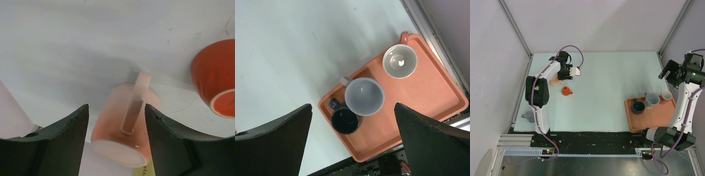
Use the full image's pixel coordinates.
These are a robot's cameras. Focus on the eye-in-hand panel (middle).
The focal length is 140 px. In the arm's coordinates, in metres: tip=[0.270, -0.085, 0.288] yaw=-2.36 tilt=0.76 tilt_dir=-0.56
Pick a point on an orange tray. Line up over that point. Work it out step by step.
Orange tray: pixel (426, 95)
Spot straight below the gripper: (370, 85)
Error right in the image ≈ 0.138 m
Error up in the image ≈ -0.036 m
Image right, in the arm's axes = (cos(yaw), sin(yaw)) = (cos(-2.36), sin(-2.36)) = (-0.710, -0.704)
Image up, in the arm's axes = (-sin(yaw), cos(yaw)) = (0.704, -0.710)
Move = error right · image right + error up · image up = 0.138 · (-0.710, -0.704) + (-0.036) · (0.704, -0.710) = (-0.123, -0.072) m
Goal = tip + move = (0.270, -0.085) + (-0.123, -0.072) = (0.147, -0.157) m
Distance to move = √((-0.123)² + (-0.072)²) = 0.143 m
Lined up before the move (within 0.02 m)? 0.143 ≥ 0.02, so no
